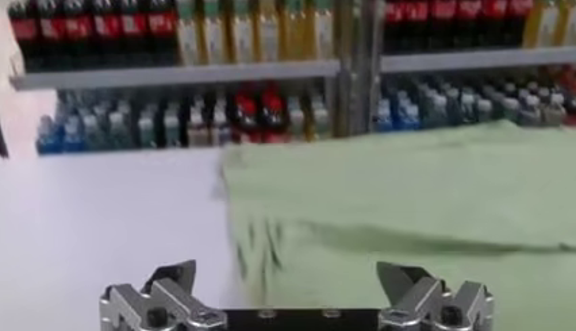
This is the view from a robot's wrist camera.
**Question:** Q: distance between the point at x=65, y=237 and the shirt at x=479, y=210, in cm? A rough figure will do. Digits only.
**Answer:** 37

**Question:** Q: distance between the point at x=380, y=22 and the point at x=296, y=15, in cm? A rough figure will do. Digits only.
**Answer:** 22

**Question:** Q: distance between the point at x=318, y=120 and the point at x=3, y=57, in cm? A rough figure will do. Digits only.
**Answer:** 125

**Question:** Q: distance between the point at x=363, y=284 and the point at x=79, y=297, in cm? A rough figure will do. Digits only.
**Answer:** 21

